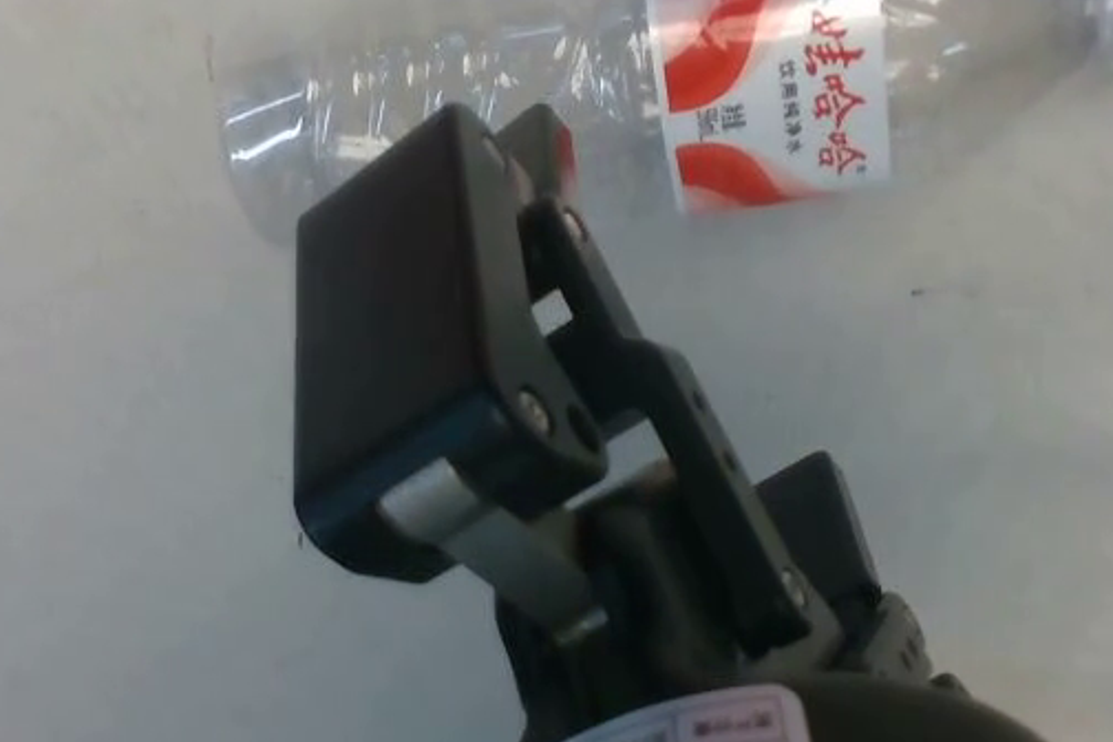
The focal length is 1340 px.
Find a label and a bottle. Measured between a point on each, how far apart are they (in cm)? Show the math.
Label: at (767, 36), depth ≈ 28.7 cm
Bottle: at (712, 76), depth ≈ 29.3 cm
Offset across the image ≈ 1.3 cm
Depth offset = 29.3 - 28.7 = 0.6 cm
Distance = √(offset across the image² + depth offset²) = √(1.3² + 0.6²) = 1.4 cm
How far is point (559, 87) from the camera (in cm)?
30.4
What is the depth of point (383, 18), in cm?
36.0
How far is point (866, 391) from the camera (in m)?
0.410
